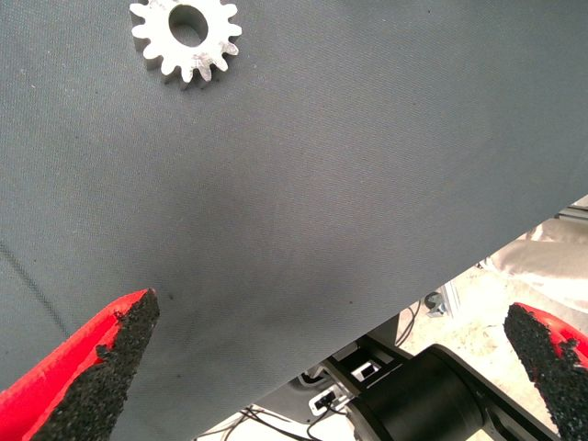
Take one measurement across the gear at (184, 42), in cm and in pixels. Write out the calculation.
Real span ≈ 3.8 cm
Opposite edges: (135, 42), (231, 42)
Apparent span = 231 − 135 = 96 px
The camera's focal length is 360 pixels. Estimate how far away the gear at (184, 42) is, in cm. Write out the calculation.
Depth = focal length × real span / apparent span = 360 × 3.8 / 96 = 14.2 cm
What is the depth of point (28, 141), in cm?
14.7
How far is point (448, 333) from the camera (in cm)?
139.3
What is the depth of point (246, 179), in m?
0.185
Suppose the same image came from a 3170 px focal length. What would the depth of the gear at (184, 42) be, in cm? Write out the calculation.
Depth = focal length × real span / apparent span = 3170 × 3.8 / 96 = 125.5 cm
